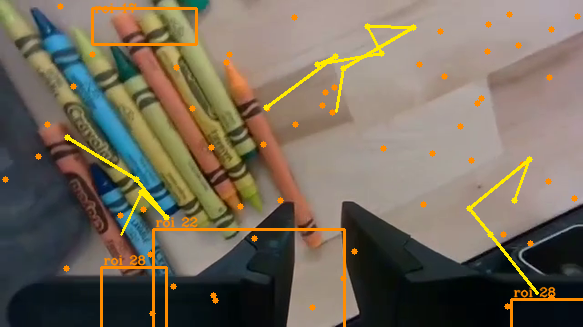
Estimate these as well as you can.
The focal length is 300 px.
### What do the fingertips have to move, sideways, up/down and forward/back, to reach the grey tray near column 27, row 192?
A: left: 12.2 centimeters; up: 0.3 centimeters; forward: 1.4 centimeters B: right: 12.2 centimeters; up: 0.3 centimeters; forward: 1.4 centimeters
A: left: 12.2 centimeters; up: 0.3 centimeters; forward: 1.4 centimeters

